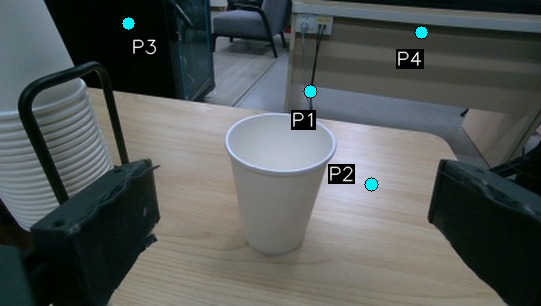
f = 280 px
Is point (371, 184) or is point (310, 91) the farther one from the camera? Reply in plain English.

Looking at point (371, 184) and point (310, 91), the one further back is point (310, 91).

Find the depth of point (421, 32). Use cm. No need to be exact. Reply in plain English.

The depth at point (421, 32) is 125 cm.

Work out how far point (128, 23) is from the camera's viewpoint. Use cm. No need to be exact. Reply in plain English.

The estimated depth of point (128, 23) from the camera is 122 cm.

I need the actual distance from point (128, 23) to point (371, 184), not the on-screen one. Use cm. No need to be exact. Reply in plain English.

In the real scene, point (128, 23) and point (371, 184) are separated by 133 cm, point to point.

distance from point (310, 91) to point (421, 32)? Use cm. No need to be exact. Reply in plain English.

The vector from point (310, 91) to point (421, 32) has a length of 57 cm.

